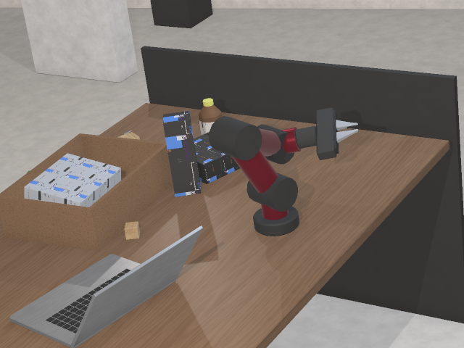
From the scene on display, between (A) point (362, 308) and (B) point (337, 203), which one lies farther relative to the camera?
(A) point (362, 308)

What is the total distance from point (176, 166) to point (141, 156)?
0.166 metres

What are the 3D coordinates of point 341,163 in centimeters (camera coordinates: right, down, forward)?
(30.4, -2.9, 344.4)

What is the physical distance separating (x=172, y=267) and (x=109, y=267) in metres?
0.245

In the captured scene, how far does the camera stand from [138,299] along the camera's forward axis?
286.5cm

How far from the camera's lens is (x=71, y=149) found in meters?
3.510

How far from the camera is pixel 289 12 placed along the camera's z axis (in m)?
6.597

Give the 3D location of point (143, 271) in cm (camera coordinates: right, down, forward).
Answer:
(-19.4, 21.4, 273.9)

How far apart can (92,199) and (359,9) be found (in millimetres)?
3540

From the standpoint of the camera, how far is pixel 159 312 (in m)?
2.864

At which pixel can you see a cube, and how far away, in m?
[132,230], 3.189 m

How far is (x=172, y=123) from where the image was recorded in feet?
10.804

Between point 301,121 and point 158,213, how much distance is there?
66.9 centimetres

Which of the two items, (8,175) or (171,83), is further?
(8,175)

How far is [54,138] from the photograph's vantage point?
5.472m

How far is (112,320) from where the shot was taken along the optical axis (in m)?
2.843

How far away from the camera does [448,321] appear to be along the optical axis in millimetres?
3809

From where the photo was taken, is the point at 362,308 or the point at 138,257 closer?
the point at 138,257
